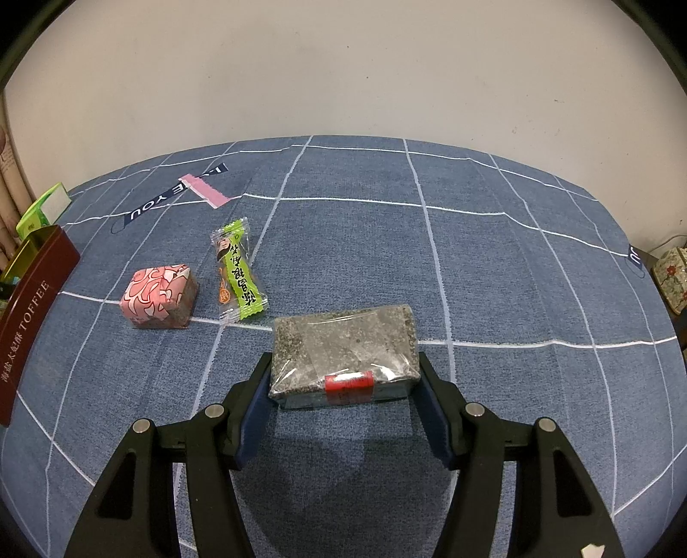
1. What horizontal direction, left or right, takes the pink patterned snack to the grey speckled snack block seen at x=354, y=355 in this picture?
right
2. Looking at the picture, would you say the grey speckled snack block seen at x=354, y=355 is left or right of the pink strip?
right
3. To get to the green candy packet in this view, which way must the grey speckled snack block seen at x=354, y=355 slide, left or right?
left
4. quick depth q: does the pink strip need to go farther from the cam or closer to the cam to get to the grey speckled snack block seen at x=354, y=355?
closer
5. The pink patterned snack is fixed. To meet it, should the pink strip go farther from the camera or closer to the camera? Reply with one of those two words.
closer
6. If the robot picked up the pink strip and set it down at the green candy packet, would the object move farther from the camera or closer to the camera?
closer
7. The grey speckled snack block seen at x=354, y=355 narrower than 90 mm? Return a boolean.
true
